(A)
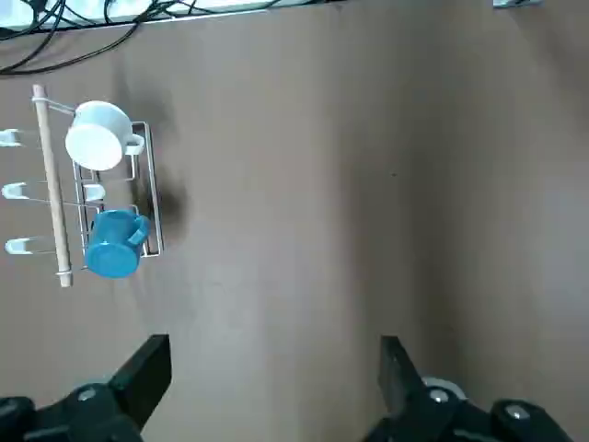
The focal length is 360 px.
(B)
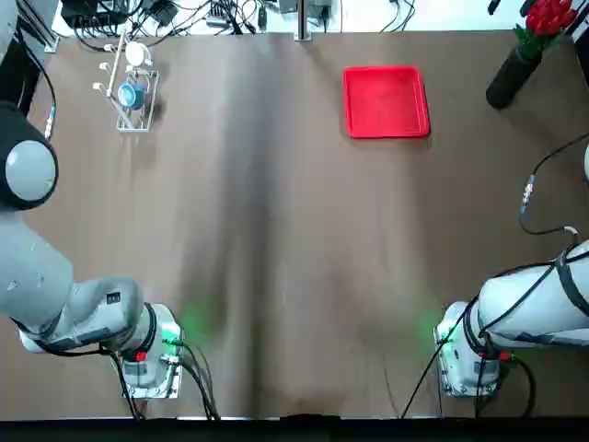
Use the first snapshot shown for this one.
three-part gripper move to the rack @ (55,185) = Left: 30.0 centimetres / up: 6.4 centimetres / forward: 29.6 centimetres.
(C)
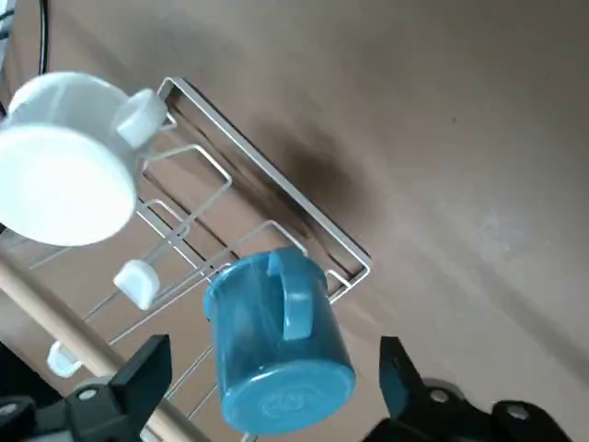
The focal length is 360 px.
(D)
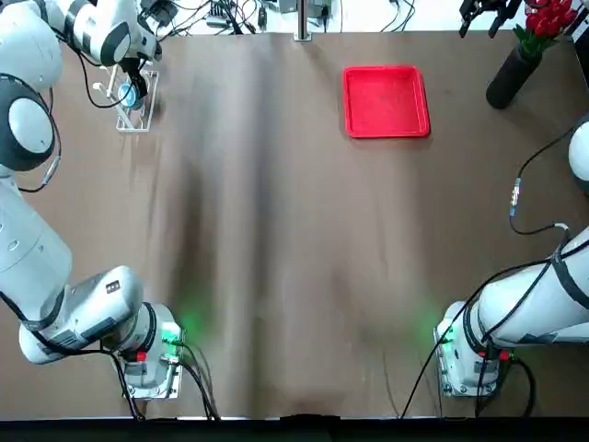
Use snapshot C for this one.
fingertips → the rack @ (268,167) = 17.8 centimetres.
